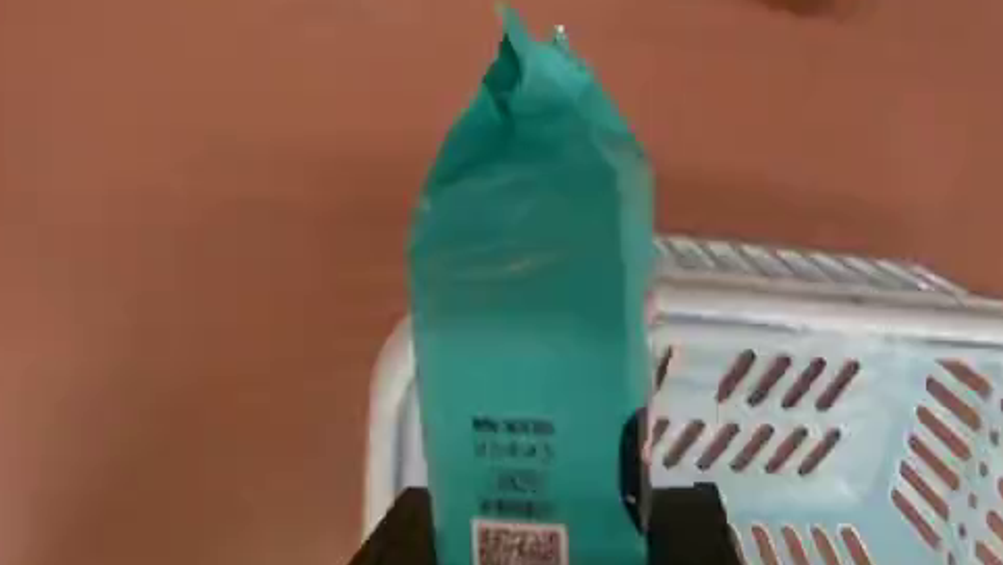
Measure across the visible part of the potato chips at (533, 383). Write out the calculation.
Actual size: about 3.0 cm
Edges: (416, 383), (648, 383)
Size in the image = 648 - 416 = 232 px
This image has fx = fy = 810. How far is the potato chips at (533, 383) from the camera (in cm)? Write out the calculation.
Depth = focal length * actual size / size in the image = 810 * 3.0 / 232 = 10.5 cm
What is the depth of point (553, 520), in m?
0.106
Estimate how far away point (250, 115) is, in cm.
39.4
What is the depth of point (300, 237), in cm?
41.8
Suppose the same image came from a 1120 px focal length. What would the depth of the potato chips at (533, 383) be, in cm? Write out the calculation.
Depth = focal length * actual size / size in the image = 1120 * 3.0 / 232 = 14.5 cm
